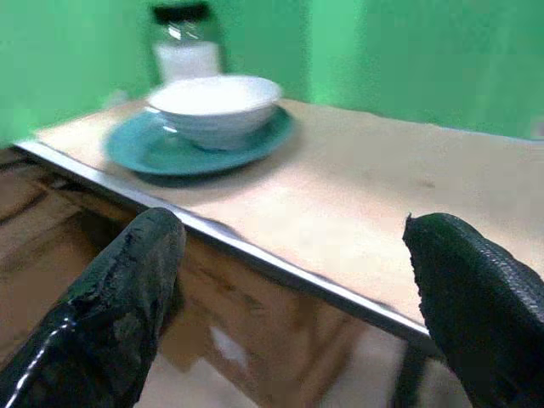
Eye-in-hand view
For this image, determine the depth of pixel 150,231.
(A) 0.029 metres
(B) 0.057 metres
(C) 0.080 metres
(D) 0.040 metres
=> C
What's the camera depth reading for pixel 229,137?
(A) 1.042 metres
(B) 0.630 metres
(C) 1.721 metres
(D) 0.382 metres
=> D
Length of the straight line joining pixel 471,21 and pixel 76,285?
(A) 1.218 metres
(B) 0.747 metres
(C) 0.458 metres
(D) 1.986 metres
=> C
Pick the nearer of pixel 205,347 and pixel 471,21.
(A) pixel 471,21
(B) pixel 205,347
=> A
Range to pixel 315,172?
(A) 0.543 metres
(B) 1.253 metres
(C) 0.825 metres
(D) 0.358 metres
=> D
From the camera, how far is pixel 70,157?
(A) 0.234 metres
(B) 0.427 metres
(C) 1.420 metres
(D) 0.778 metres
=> B
